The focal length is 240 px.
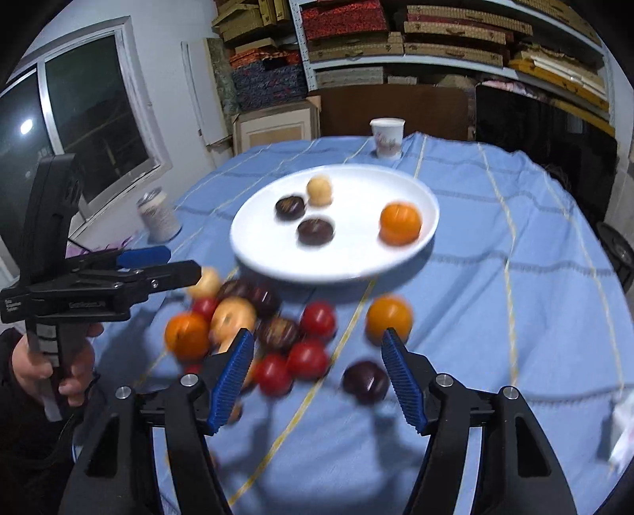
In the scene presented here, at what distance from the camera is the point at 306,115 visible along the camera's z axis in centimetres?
119.7

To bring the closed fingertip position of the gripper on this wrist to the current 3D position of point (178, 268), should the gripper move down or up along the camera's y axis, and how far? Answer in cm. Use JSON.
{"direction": "up", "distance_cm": 3.7}

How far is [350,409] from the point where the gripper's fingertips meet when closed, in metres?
0.071

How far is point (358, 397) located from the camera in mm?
148

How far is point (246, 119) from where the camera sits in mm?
1348

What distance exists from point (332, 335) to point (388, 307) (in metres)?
0.051

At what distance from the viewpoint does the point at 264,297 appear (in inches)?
8.45

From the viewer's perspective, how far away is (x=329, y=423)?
0.485ft

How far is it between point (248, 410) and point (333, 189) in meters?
0.323

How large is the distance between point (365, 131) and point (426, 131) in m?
0.339

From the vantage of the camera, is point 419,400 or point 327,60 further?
point 327,60

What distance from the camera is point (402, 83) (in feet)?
3.162

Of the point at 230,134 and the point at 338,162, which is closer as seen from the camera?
the point at 338,162

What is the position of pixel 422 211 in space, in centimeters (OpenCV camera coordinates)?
(12.5, -7.1, 27.0)

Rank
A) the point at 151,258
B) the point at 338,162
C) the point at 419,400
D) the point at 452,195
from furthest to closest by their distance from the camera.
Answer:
the point at 338,162, the point at 452,195, the point at 151,258, the point at 419,400

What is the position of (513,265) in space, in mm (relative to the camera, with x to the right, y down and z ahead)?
(222, -6, 213)

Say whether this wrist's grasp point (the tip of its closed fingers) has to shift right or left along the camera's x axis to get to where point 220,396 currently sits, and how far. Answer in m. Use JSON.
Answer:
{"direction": "left", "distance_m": 0.035}

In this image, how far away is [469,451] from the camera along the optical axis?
0.105 metres

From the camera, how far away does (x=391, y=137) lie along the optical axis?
432 millimetres

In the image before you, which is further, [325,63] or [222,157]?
[222,157]

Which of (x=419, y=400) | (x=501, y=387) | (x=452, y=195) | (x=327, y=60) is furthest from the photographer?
(x=327, y=60)

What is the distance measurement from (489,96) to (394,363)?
50.96 inches

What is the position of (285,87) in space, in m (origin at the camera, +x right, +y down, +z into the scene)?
(-0.212, -1.167, 1.229)

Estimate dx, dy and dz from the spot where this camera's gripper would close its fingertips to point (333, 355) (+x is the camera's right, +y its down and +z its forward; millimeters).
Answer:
(11, 32, 60)

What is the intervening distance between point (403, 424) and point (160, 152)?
64.03 inches

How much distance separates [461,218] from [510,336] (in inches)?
7.23

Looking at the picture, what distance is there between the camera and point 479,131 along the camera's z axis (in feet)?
2.818
